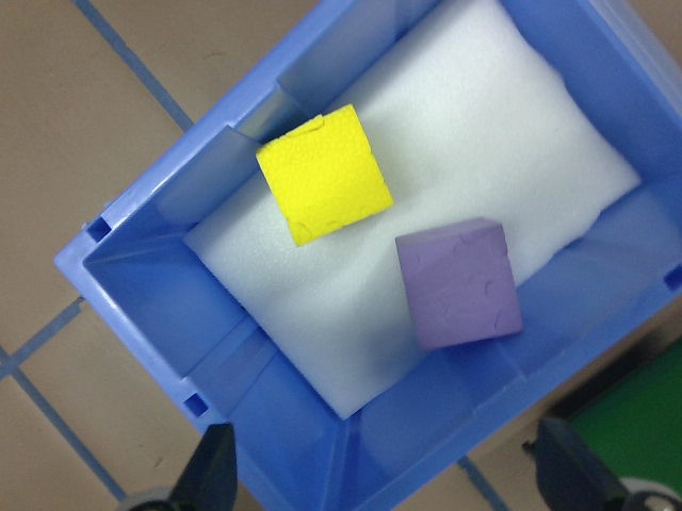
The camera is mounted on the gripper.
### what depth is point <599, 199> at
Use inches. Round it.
13 inches

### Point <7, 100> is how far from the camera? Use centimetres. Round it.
37 centimetres

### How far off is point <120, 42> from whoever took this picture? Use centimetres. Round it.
36 centimetres

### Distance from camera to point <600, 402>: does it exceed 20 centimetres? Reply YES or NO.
YES

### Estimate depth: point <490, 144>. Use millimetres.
323 millimetres

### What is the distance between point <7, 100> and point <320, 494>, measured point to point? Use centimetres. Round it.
36 centimetres

